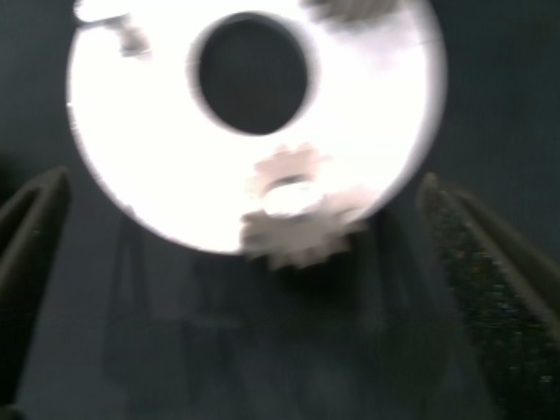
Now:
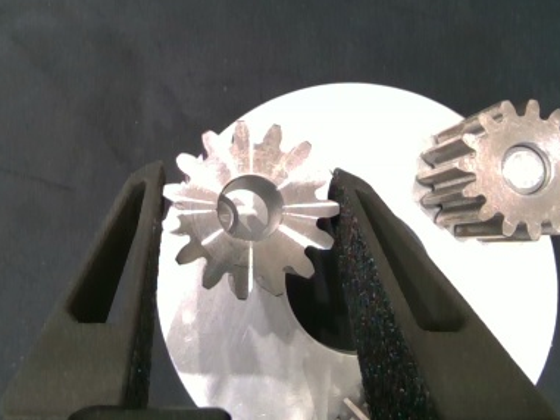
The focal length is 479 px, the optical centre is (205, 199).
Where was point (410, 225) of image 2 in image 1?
[291, 24]
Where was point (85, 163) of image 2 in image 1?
[12, 9]
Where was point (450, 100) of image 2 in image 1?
out of view
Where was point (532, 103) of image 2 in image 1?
out of view
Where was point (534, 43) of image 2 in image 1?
out of view
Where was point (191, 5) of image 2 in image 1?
out of view
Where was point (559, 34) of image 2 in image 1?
out of view
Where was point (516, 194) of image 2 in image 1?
out of view
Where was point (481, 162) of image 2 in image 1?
out of view
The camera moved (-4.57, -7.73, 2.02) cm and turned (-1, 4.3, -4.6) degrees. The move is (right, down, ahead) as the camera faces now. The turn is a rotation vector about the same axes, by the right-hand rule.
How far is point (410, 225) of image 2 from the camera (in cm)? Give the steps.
In image 1: (291, 24)
Lens distortion: small
Without the rotation = (291, 24) rotated by (1, -4.3, 4.6) degrees = (269, 23)
Shift in y = 23 - 225 = -202 px
Pixels from centre = 23 - 199 = -176 px
Depth = (focal length * move down - pixels from centre * move ahead) / shift = (479 * (-7.73) - (-176) * 2.02) / (-202) = (-3702.67 - (-355.52)) / (-202) = -3347.15 / (-202) = 16.6 cm
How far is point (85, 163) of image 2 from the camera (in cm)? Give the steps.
In image 1: (12, 9)
Lens distortion: small
Without the rotation = (12, 9) rotated by (1, -4.3, 4.6) degrees = (-16, -24)
Shift in y = -24 - 163 = -187 px
Pixels from centre = -24 - 199 = -223 px
Depth = (focal length * move down - pixels from centre * move ahead) / shift = (479 * (-7.73) - (-223) * 2.02) / (-187) = (-3702.67 - (-450.46)) / (-187) = -3252.21 / (-187) = 17.4 cm
